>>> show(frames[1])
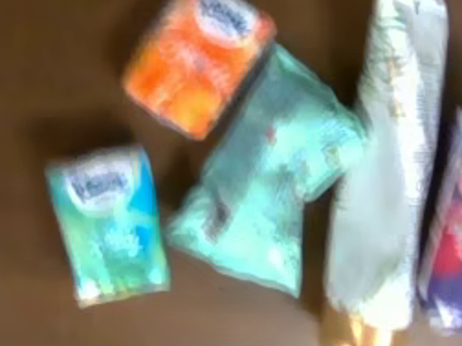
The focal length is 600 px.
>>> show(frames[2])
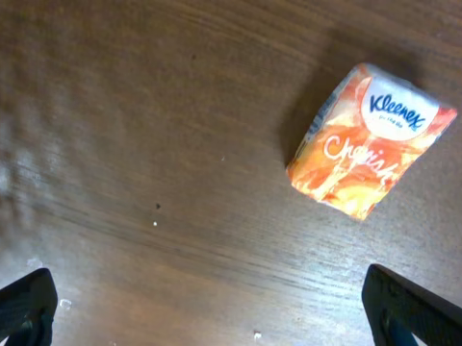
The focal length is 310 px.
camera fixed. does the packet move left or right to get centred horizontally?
left
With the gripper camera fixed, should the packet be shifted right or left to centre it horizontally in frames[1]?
right
